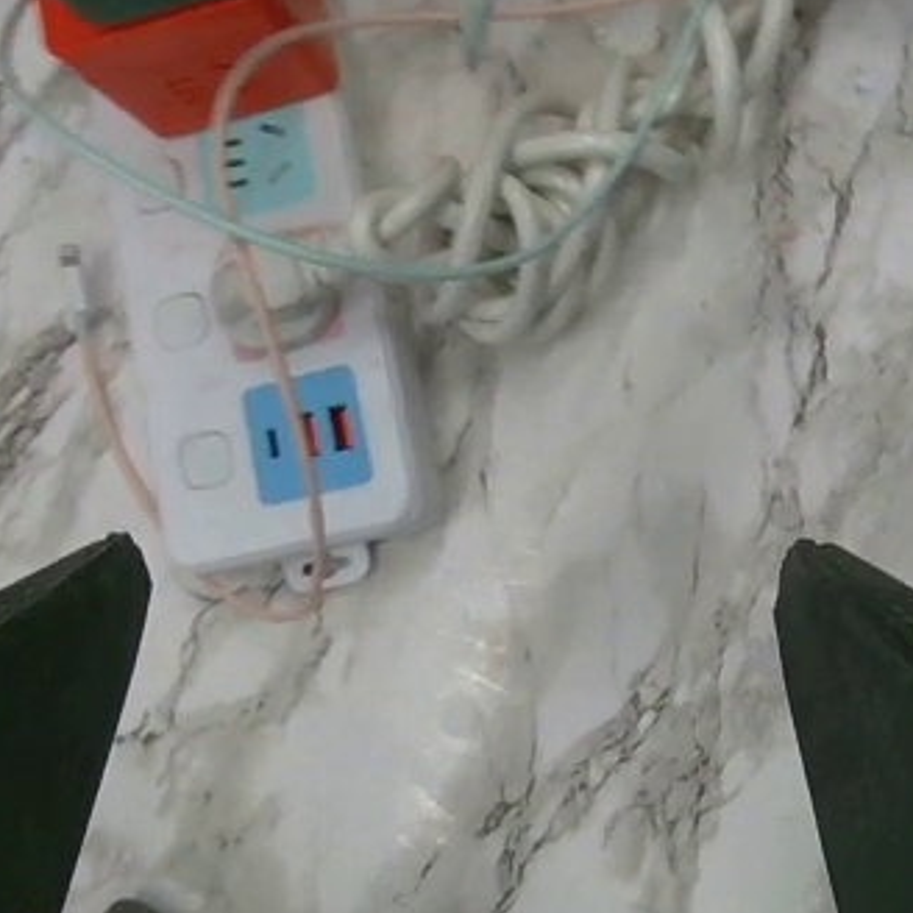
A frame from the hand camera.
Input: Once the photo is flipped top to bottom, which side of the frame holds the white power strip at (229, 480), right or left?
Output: left
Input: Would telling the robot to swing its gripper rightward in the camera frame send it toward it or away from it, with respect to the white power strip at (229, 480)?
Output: away from it
